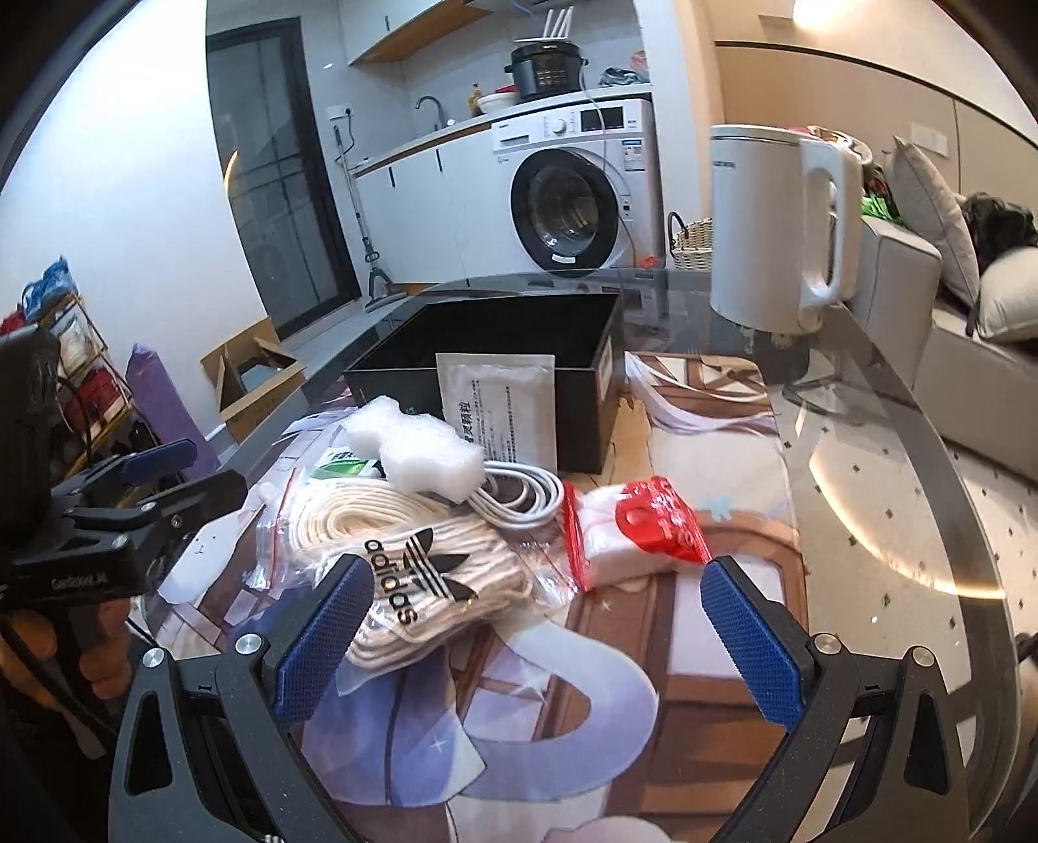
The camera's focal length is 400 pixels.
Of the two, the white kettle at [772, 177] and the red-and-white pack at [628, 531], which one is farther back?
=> the white kettle
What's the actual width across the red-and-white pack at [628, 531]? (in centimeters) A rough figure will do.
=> about 6 centimeters
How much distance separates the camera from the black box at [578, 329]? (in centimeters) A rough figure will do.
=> about 30 centimeters
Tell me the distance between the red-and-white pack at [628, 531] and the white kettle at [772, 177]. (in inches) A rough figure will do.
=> about 14 inches
